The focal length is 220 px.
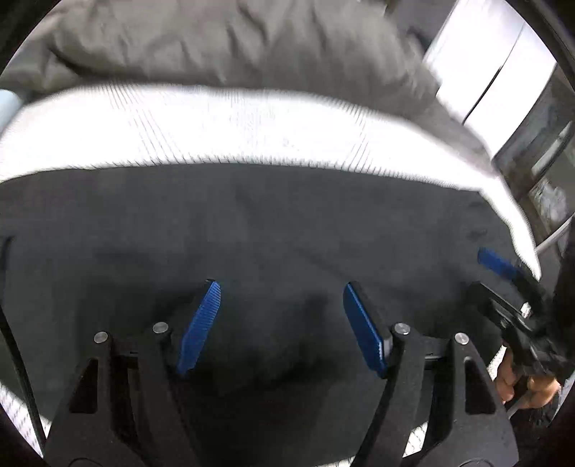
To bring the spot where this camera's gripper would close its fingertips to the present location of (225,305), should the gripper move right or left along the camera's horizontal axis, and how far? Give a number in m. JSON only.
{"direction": "left", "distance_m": 0.038}

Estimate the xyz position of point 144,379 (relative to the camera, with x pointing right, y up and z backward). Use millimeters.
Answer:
(-43, -46, -47)

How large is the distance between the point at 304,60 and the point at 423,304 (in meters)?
0.426

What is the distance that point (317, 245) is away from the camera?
182 mm

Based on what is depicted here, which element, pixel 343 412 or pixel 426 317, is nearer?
pixel 343 412

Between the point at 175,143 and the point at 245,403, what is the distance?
284 millimetres

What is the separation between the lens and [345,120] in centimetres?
41.2

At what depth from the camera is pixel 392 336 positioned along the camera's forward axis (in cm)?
7.4

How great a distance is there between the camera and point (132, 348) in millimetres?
60

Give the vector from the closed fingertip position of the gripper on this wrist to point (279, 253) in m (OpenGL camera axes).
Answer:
(-0.002, 0.017, -0.040)

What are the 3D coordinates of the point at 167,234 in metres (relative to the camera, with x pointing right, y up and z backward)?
(-0.088, -0.003, -0.154)

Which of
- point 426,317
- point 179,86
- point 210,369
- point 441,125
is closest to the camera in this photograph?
point 210,369

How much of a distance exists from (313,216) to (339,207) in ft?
0.100

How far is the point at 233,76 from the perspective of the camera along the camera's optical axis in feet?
1.081

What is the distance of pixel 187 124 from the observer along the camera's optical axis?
0.271m

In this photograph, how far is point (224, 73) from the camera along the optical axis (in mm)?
320

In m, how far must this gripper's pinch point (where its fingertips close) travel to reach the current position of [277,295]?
0.025

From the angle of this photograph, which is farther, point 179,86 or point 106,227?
point 179,86

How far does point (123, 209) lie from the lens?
0.153 m

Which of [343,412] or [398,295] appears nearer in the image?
[343,412]

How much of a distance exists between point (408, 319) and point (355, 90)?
445mm

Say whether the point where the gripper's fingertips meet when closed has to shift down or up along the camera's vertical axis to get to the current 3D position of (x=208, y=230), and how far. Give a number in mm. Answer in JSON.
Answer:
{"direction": "up", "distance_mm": 35}

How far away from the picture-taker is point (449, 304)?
0.613ft

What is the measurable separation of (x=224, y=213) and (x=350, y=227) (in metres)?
0.113

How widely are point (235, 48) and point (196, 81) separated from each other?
0.311 ft

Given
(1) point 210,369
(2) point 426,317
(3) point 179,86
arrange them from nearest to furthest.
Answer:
(1) point 210,369, (2) point 426,317, (3) point 179,86

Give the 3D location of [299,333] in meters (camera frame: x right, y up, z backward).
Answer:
(0.012, -0.072, -0.143)
